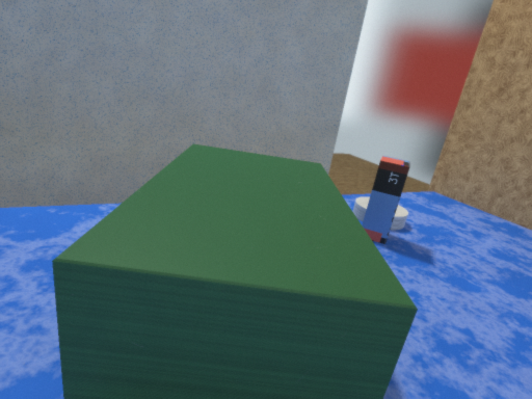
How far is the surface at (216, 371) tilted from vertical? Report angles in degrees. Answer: 0
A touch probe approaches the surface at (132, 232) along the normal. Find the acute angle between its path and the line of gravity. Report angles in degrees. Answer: 0
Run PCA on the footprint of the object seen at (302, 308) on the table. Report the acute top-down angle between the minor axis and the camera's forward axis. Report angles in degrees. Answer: 90
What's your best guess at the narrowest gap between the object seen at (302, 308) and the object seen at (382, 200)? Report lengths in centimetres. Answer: 6
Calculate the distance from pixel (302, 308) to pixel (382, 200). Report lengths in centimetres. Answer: 26
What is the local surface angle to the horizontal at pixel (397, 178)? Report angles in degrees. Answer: 90
